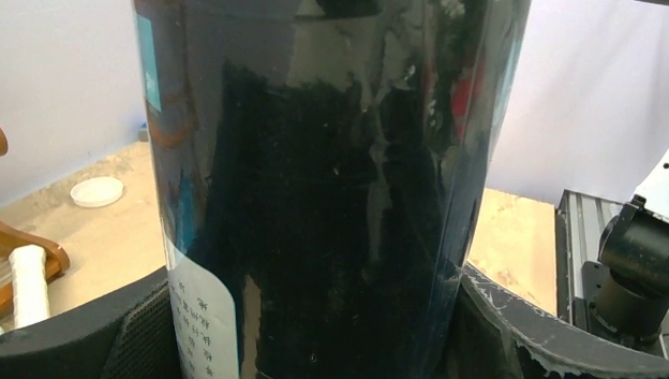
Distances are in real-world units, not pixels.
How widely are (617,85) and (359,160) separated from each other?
716mm

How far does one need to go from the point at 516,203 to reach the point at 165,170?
2.355ft

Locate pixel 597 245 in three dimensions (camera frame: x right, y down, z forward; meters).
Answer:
(0.362, 0.077, 0.618)

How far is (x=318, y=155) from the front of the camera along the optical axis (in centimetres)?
6.3

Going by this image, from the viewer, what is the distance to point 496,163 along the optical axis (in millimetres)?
759

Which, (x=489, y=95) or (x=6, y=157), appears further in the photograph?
(x=6, y=157)

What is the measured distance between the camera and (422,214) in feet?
0.24

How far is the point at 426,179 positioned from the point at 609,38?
69.1cm

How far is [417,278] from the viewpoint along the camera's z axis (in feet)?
0.26

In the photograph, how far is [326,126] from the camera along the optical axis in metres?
0.06

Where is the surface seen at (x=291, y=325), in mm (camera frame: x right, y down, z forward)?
(-7, 23, 77)

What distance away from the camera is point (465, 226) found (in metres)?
0.08

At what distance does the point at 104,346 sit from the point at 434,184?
6.3 cm

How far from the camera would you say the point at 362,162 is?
64mm

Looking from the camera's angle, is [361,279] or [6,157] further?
[6,157]

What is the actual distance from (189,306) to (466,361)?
2.31 inches

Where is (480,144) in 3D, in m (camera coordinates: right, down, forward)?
(0.024, -0.007, 0.074)

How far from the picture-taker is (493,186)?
77.9 centimetres

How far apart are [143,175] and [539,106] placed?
619mm

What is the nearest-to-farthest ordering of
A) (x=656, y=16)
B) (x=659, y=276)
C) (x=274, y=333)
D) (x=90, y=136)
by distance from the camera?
(x=274, y=333), (x=659, y=276), (x=656, y=16), (x=90, y=136)

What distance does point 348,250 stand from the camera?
0.07 meters

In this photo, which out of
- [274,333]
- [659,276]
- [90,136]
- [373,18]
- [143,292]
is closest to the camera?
[373,18]

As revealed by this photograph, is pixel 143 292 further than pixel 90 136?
No
